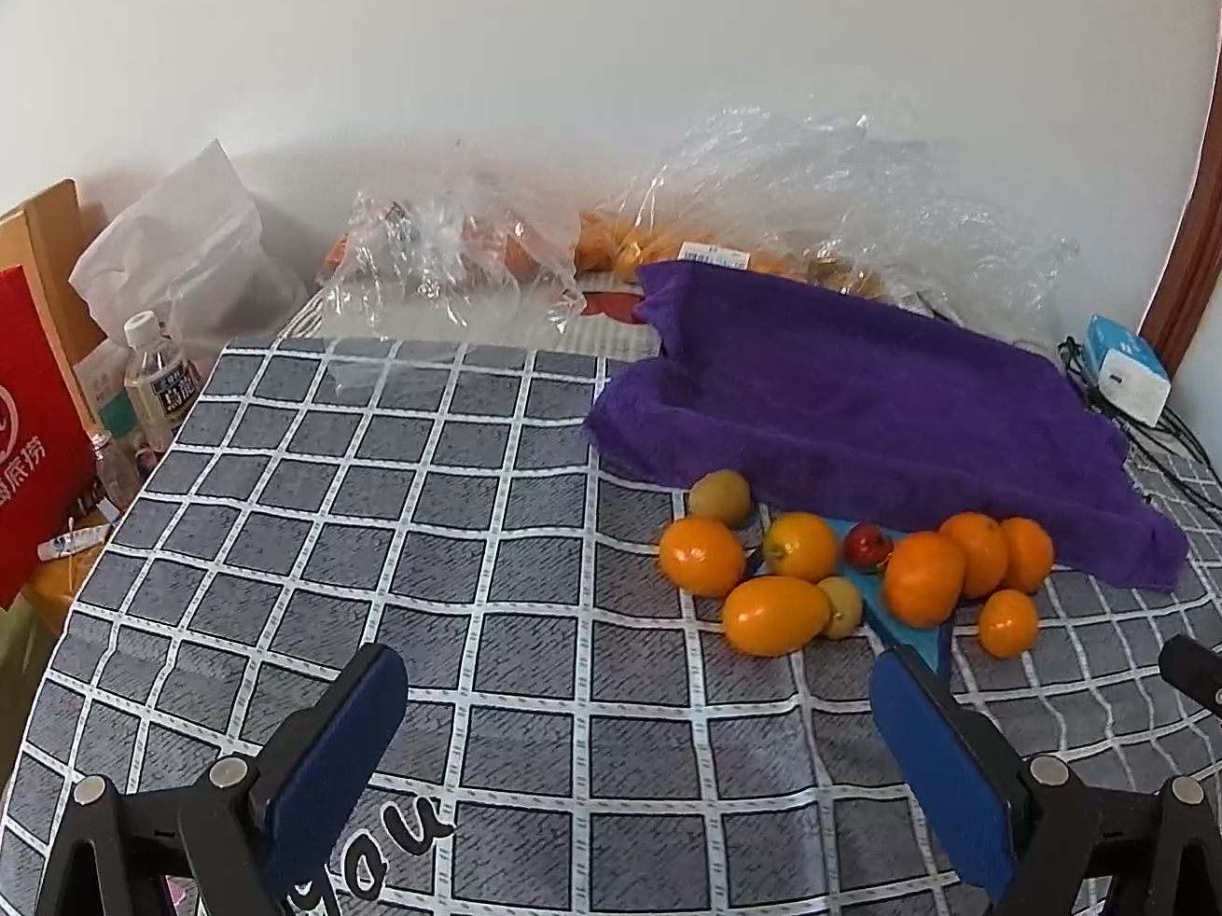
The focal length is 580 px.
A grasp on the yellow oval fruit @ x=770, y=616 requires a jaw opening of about 3 cm.
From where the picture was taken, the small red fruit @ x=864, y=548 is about 24 cm away.
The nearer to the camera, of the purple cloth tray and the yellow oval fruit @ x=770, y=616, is the yellow oval fruit.
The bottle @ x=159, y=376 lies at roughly 32 cm from the camera.
